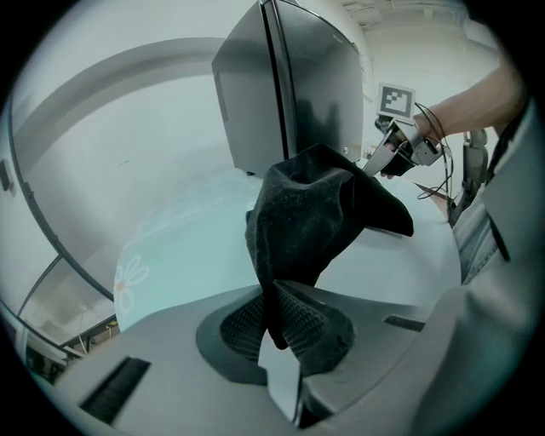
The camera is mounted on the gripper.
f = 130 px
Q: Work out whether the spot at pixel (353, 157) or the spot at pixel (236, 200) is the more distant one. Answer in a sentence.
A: Of the spot at pixel (353, 157) and the spot at pixel (236, 200), the camera is farther from the spot at pixel (353, 157).
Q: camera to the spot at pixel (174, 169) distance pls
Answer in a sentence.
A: Judging by eye, the spot at pixel (174, 169) is 57.0 cm from the camera.
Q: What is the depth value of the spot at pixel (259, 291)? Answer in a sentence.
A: From where the picture was taken, the spot at pixel (259, 291) is about 9.2 cm away.
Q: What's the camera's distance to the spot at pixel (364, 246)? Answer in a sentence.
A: The camera sees the spot at pixel (364, 246) at a depth of 19.7 cm.
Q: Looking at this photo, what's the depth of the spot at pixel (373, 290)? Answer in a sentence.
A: The spot at pixel (373, 290) appears at a camera distance of 14.0 cm.
